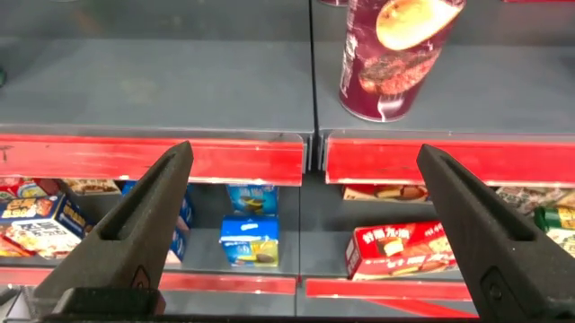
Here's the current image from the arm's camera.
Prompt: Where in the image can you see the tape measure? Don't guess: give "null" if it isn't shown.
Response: null

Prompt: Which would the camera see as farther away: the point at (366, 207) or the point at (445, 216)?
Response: the point at (366, 207)

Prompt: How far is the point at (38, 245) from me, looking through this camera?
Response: around 53.5 centimeters

